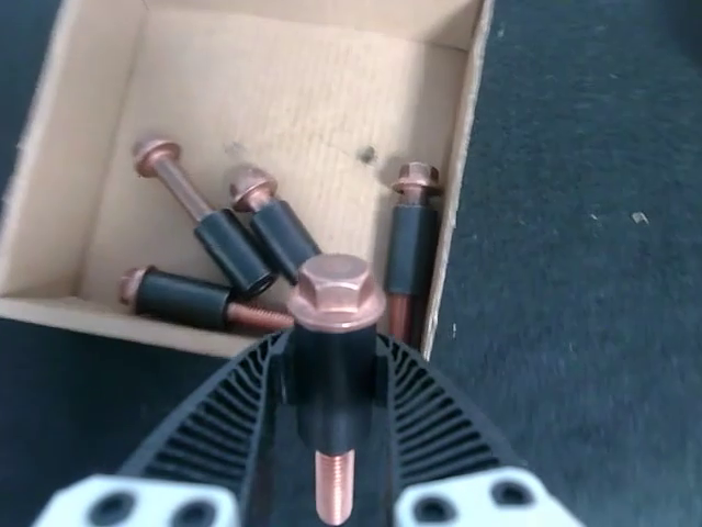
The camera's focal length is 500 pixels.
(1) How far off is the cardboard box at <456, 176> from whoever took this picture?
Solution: The distance from the camera to the cardboard box at <456, 176> is 19.6 cm.
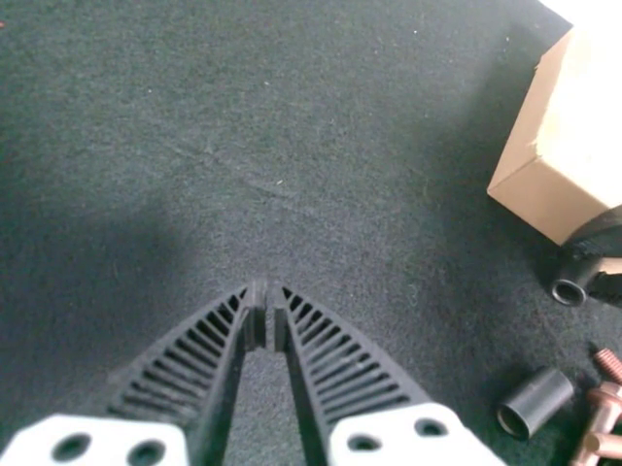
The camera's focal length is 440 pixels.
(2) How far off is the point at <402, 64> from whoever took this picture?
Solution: The distance from the camera to the point at <402, 64> is 25.5 cm.
